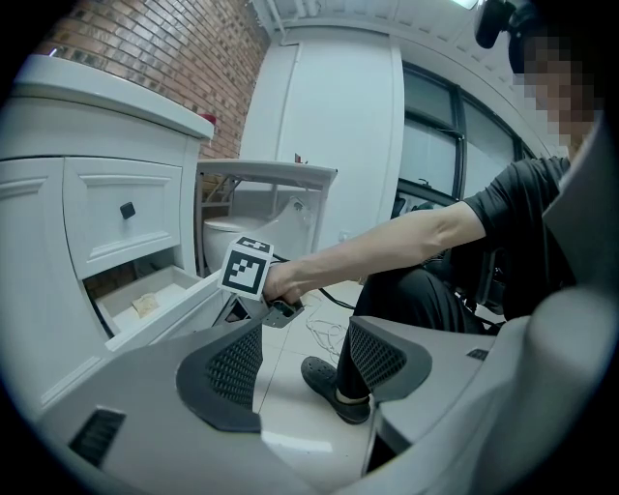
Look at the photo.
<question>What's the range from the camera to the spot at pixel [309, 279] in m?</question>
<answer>roughly 0.230 metres</answer>
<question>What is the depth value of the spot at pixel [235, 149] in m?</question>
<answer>roughly 1.012 metres</answer>
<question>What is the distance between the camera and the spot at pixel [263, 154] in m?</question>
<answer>roughly 1.063 metres</answer>
